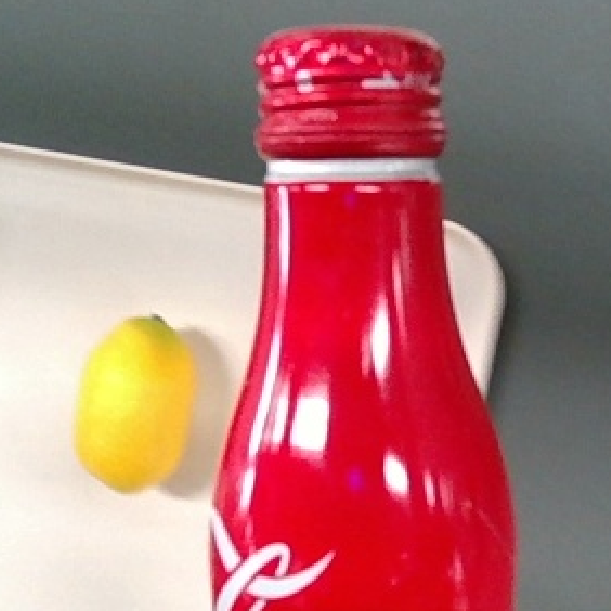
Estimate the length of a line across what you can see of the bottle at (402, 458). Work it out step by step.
True span: about 4.1 cm
Edges: (222, 458), (503, 458)
Span in pixels = 503 - 222 = 281 px
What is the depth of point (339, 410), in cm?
11.0
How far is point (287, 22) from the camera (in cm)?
41.2
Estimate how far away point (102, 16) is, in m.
0.422
